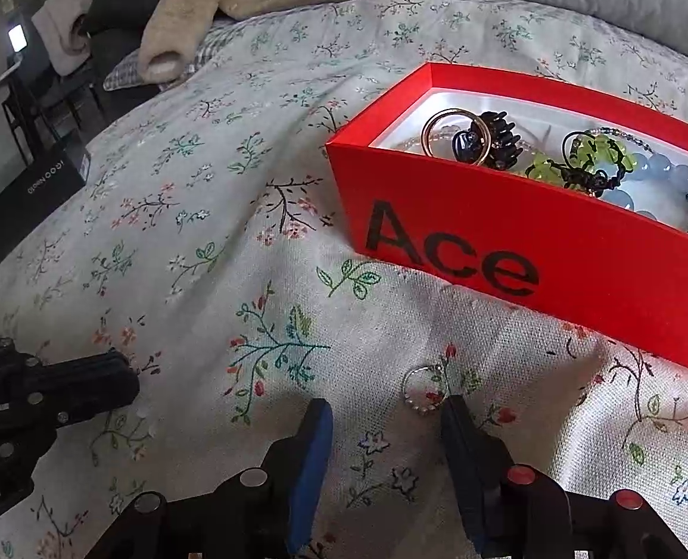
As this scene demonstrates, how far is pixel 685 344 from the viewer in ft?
0.276

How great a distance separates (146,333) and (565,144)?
20.9 cm

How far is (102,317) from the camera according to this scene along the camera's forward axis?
167 mm

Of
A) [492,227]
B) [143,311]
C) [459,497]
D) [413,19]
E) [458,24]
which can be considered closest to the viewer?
[459,497]

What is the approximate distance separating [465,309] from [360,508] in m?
0.079

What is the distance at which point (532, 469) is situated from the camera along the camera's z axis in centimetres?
6.7

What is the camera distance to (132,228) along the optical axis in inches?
8.22

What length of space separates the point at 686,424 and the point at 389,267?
0.430 ft

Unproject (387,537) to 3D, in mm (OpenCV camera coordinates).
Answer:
(11, 76, 88)

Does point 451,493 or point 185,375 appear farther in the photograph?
point 185,375

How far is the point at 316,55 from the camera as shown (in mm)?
419

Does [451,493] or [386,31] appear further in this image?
[386,31]

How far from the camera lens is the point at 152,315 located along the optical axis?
163 mm

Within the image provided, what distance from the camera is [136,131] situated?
1.143 feet

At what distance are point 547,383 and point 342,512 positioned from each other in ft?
0.247

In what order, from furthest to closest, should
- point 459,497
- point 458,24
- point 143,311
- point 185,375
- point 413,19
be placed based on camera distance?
point 413,19, point 458,24, point 143,311, point 185,375, point 459,497

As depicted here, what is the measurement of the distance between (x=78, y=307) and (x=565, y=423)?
0.237 meters

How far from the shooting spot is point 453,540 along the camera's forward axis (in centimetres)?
7.1

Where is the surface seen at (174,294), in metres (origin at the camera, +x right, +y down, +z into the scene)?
(-0.084, 0.006, 0.168)

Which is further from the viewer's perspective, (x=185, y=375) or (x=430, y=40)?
(x=430, y=40)

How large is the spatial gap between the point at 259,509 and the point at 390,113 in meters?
0.149

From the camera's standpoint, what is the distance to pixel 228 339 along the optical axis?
14.4 centimetres

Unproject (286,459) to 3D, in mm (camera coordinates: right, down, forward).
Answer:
(-16, 45, 85)
